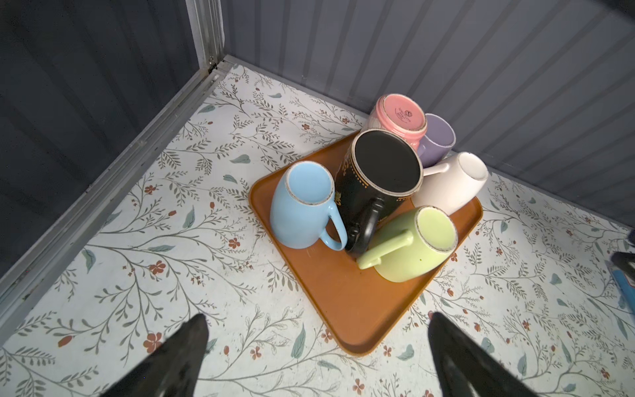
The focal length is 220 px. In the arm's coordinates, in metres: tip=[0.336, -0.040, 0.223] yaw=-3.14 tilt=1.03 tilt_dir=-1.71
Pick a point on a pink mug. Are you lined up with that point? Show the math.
Pink mug: pixel (398, 116)
Where the gripper would land if lowered vertically: (276, 339)
Offset right in the image ≈ 0.147 m
Offset up in the image ≈ 0.266 m
Image right, in the arm's axes = (cos(yaw), sin(yaw)) = (cos(-3.14), sin(-3.14)) = (-1.000, -0.002)
Image up, in the arm's axes = (-sin(yaw), cos(yaw)) = (0.002, -1.000)
Move = offset right × image right + offset up × image up = 0.147 × (-1.000, -0.002) + 0.266 × (0.002, -1.000) = (-0.146, -0.266) m
New position = tip + move = (0.336, -0.040) + (-0.146, -0.266) = (0.190, -0.306) m
Distance to move = √((-0.146)² + (-0.266)²) = 0.303 m
Lined up (within 0.02 m)? 0.303 ≥ 0.02, so no
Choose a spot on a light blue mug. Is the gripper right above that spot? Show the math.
Light blue mug: pixel (303, 204)
Where the gripper would land if lowered vertically: (276, 339)
Offset right in the image ≈ 0.010 m
Offset up in the image ≈ 0.114 m
Image right, in the arm's axes = (cos(yaw), sin(yaw)) = (cos(-3.14), sin(-3.14)) = (-1.000, -0.002)
Image up, in the arm's axes = (-sin(yaw), cos(yaw)) = (0.002, -1.000)
Move = offset right × image right + offset up × image up = 0.010 × (-1.000, -0.002) + 0.114 × (0.002, -1.000) = (-0.010, -0.114) m
New position = tip + move = (0.336, -0.040) + (-0.010, -0.114) = (0.326, -0.154) m
Distance to move = √((-0.010)² + (-0.114)²) = 0.114 m
Lined up (within 0.02 m)? 0.114 ≥ 0.02, so no
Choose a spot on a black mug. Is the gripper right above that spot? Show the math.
Black mug: pixel (380, 174)
Where the gripper would land if lowered vertically: (276, 339)
Offset right in the image ≈ 0.104 m
Offset up in the image ≈ 0.161 m
Image right, in the arm's axes = (cos(yaw), sin(yaw)) = (cos(-3.14), sin(-3.14)) = (-1.000, -0.002)
Image up, in the arm's axes = (-sin(yaw), cos(yaw)) = (0.002, -1.000)
Move = offset right × image right + offset up × image up = 0.104 × (-1.000, -0.002) + 0.161 × (0.002, -1.000) = (-0.104, -0.161) m
New position = tip + move = (0.336, -0.040) + (-0.104, -0.161) = (0.232, -0.201) m
Distance to move = √((-0.104)² + (-0.161)²) = 0.192 m
Lined up (within 0.02 m)? 0.192 ≥ 0.02, so no
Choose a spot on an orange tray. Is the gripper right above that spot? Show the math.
Orange tray: pixel (360, 303)
Where the gripper would land if lowered vertically: (276, 339)
Offset right in the image ≈ 0.112 m
Offset up in the image ≈ 0.039 m
Image right, in the arm's axes = (cos(yaw), sin(yaw)) = (cos(-3.14), sin(-3.14)) = (-1.000, -0.002)
Image up, in the arm's axes = (-sin(yaw), cos(yaw)) = (0.002, -1.000)
Move = offset right × image right + offset up × image up = 0.112 × (-1.000, -0.002) + 0.039 × (0.002, -1.000) = (-0.112, -0.039) m
New position = tip + move = (0.336, -0.040) + (-0.112, -0.039) = (0.224, -0.079) m
Distance to move = √((-0.112)² + (-0.039)²) = 0.119 m
Lined up (within 0.02 m)? 0.119 ≥ 0.02, so no
